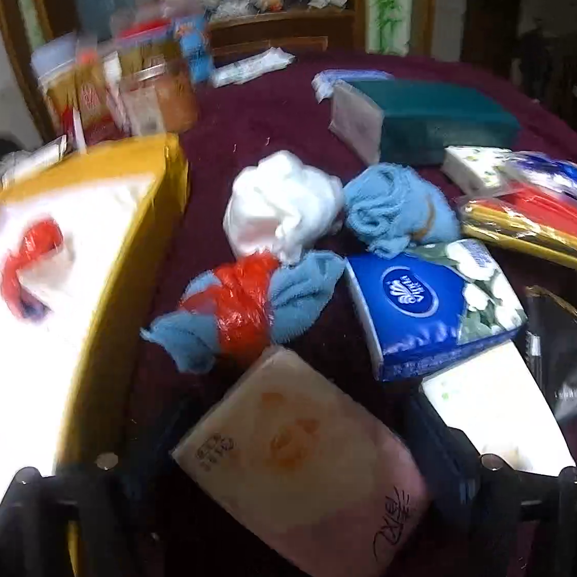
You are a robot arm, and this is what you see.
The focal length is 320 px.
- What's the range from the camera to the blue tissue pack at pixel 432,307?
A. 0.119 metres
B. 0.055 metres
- A
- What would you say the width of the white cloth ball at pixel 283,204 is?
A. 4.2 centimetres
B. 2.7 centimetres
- A
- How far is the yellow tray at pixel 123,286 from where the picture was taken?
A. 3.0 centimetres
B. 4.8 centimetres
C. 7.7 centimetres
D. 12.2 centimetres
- D
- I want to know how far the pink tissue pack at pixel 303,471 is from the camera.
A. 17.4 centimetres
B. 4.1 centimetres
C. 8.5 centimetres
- C
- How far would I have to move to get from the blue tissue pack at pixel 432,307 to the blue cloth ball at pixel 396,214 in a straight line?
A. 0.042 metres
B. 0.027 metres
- A
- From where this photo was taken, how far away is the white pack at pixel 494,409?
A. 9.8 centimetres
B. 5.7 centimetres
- A
